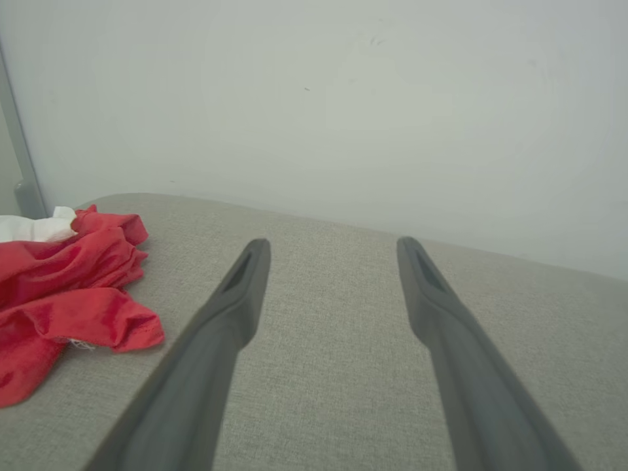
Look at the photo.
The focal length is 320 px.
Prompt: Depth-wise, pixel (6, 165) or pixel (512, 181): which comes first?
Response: pixel (512, 181)

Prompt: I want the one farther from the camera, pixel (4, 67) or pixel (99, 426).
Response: pixel (4, 67)

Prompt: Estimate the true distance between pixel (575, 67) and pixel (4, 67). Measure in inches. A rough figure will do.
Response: 41

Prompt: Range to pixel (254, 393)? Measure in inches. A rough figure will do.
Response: 9

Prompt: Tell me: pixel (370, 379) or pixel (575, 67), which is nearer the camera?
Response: pixel (370, 379)

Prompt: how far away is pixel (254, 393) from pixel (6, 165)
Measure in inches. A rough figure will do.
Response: 32

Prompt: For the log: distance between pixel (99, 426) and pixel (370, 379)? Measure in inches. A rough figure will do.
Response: 7

